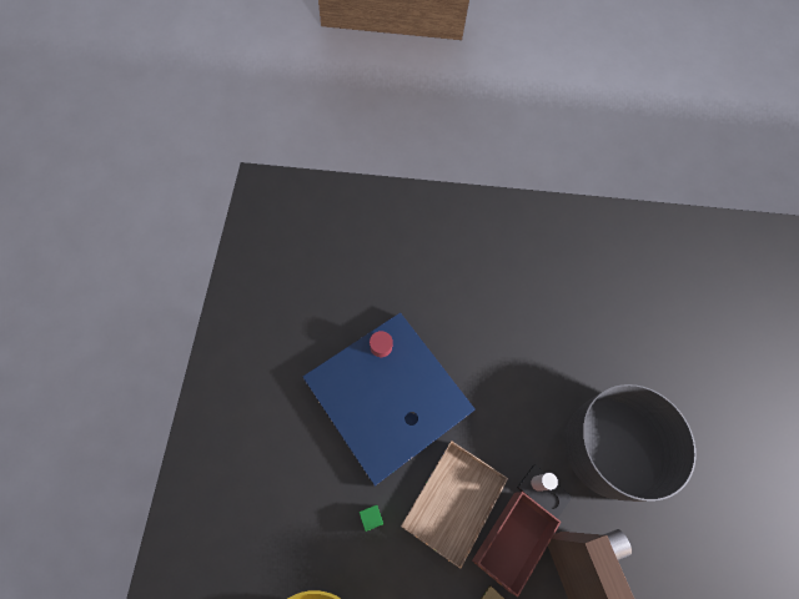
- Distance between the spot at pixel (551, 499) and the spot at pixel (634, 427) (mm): 194
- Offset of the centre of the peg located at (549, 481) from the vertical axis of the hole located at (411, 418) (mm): 223
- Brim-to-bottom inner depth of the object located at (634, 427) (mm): 86
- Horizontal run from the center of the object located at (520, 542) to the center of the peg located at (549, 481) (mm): 94
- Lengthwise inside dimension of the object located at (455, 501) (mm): 145
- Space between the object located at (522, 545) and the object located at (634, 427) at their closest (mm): 79
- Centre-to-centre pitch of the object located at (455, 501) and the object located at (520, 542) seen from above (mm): 102
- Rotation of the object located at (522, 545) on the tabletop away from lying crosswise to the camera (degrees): 52
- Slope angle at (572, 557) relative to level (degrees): 90
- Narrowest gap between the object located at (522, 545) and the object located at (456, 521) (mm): 12
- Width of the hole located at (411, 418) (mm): 22
